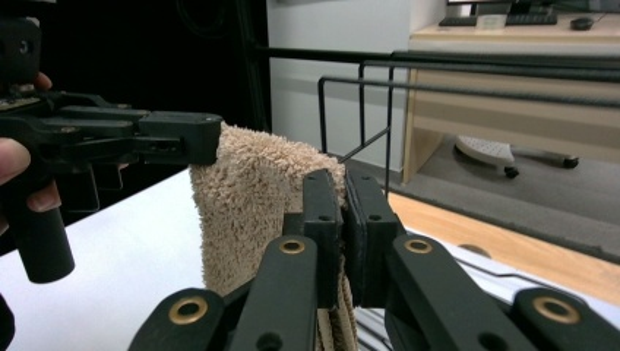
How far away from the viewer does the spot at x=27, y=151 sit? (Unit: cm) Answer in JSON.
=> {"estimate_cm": 15}
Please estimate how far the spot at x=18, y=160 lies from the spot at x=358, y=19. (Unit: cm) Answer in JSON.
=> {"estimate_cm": 147}
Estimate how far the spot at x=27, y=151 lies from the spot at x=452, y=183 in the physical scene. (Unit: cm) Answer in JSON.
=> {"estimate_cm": 175}
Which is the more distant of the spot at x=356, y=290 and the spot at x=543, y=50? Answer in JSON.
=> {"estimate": "spot at x=543, y=50"}
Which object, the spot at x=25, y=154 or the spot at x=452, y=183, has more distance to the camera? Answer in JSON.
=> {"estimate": "spot at x=452, y=183"}
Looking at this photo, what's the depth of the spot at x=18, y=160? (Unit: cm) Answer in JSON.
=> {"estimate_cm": 14}
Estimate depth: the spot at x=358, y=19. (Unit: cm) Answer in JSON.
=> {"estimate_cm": 140}
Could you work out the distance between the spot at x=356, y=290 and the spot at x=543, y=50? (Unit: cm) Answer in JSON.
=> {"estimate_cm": 131}
